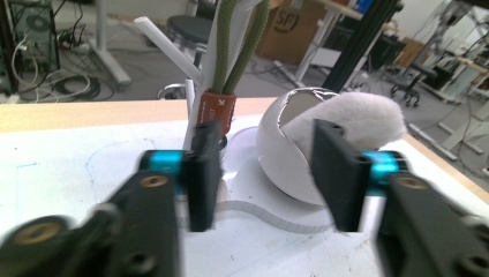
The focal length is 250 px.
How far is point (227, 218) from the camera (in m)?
0.251
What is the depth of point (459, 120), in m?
3.327
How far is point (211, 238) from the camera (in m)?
0.230
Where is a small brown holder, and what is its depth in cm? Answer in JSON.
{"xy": [217, 109], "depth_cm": 16.0}
